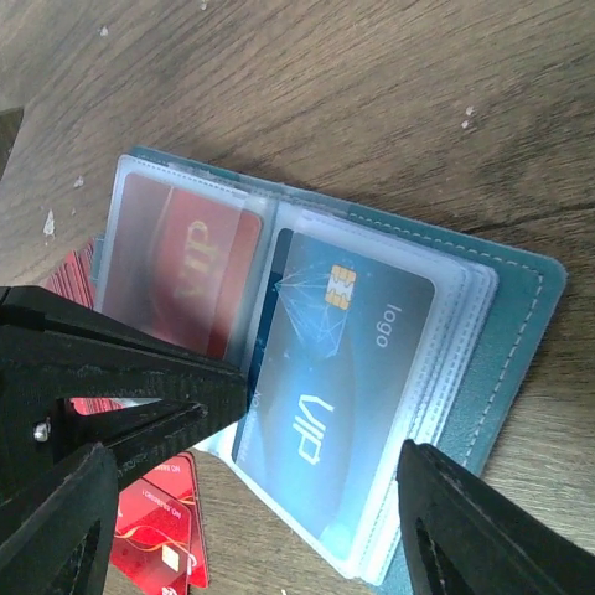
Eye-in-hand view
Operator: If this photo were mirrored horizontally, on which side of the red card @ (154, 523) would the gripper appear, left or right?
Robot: Left
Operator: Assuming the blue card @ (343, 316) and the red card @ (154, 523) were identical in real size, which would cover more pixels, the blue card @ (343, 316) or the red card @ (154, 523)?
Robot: The blue card
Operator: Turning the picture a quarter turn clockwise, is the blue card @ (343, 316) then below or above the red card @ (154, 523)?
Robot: Below
